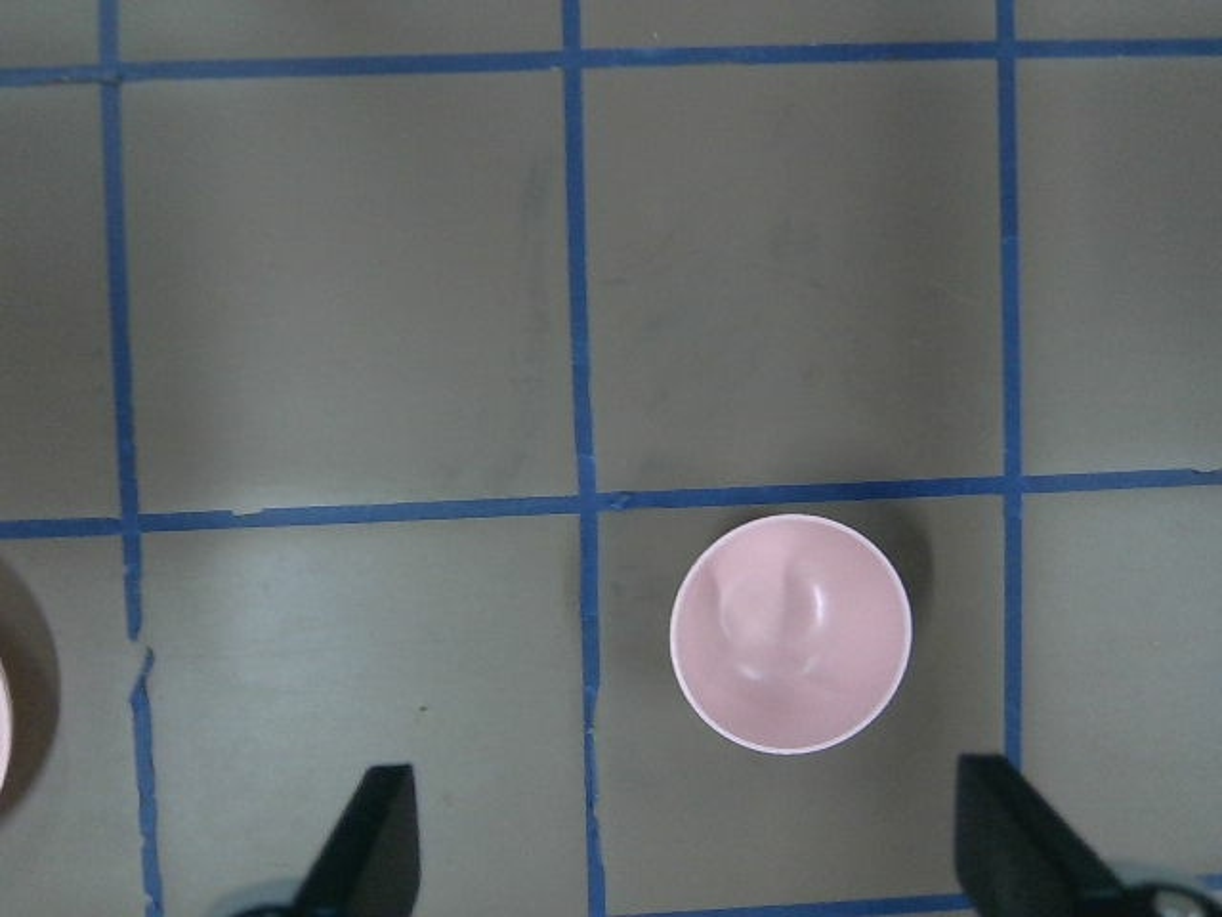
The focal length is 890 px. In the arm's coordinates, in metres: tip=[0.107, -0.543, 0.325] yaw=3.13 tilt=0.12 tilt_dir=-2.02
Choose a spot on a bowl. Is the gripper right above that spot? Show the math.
Bowl: at (791, 619)
Spot straight below the gripper: (613, 569)
Error right in the picture ≈ 0.098 m
Error up in the picture ≈ -0.031 m
Picture right, in the arm's axes = (cos(yaw), sin(yaw)) = (cos(3.13), sin(3.13)) = (-1.000, 0.012)
Picture up, in the arm's axes = (-sin(yaw), cos(yaw)) = (-0.012, -1.000)
Move = error right × picture right + error up × picture up = 0.098 × (-1.000, 0.012) + (-0.031) × (-0.012, -1.000) = (-0.098, 0.032) m
New position = tip + move = (0.107, -0.543) + (-0.098, 0.032) = (0.009, -0.511) m
Length of the move = √((-0.098)² + 0.032²) = 0.103 m
Lined up (within 0.02 m)? 0.103 ≥ 0.02, so no
